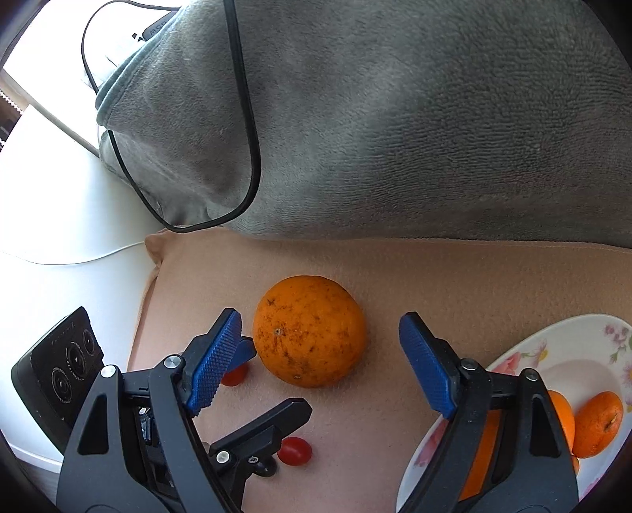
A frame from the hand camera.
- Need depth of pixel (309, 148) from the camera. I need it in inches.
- Around 3.8 inches.
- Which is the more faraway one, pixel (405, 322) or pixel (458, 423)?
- Pixel (405, 322) is farther.
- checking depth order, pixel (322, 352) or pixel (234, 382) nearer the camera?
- Going with pixel (322, 352).
